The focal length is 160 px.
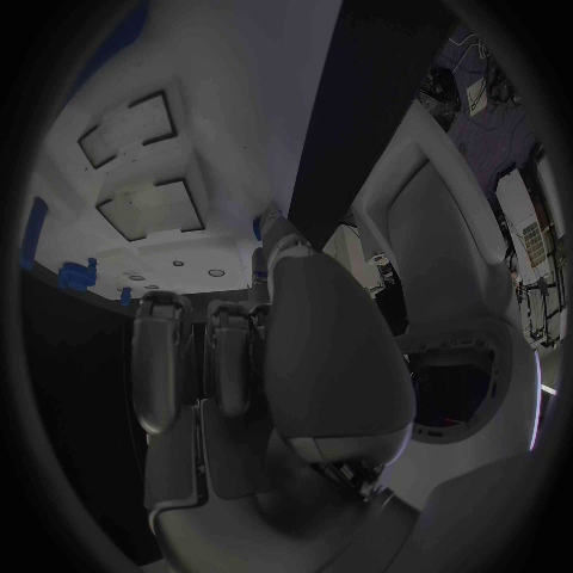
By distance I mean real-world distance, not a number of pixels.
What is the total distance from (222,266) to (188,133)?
0.153 meters

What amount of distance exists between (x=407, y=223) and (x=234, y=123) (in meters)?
0.283

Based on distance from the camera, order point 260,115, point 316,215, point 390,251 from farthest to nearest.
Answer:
point 390,251, point 316,215, point 260,115

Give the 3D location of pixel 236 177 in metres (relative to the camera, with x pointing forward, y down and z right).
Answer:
(0.095, -0.057, -0.030)

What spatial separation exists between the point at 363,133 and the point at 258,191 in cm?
7.8

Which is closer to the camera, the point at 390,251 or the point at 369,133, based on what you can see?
the point at 369,133

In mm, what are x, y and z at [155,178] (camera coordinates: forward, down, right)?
(62, -46, -67)

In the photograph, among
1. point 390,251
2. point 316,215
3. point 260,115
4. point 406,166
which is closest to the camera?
point 260,115

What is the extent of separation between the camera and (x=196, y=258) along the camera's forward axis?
0.565ft

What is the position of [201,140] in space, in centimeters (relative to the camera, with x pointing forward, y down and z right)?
(6.7, -6.3, -4.4)

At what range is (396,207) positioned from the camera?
0.812ft

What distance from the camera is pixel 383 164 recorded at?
0.643ft

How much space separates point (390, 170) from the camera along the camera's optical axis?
20.5 centimetres

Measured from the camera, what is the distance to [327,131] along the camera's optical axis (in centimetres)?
7.5

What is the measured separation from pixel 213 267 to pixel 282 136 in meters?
0.164

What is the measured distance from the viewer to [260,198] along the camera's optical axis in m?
0.116

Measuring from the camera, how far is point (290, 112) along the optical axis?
64mm

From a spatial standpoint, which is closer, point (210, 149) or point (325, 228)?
point (210, 149)

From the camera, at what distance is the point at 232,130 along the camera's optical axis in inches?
2.64

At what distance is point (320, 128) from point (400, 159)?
0.220 meters

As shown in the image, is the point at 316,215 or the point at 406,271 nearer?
the point at 316,215

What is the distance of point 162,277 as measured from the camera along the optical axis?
0.198 metres

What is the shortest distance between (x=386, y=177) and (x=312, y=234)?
18.1 centimetres
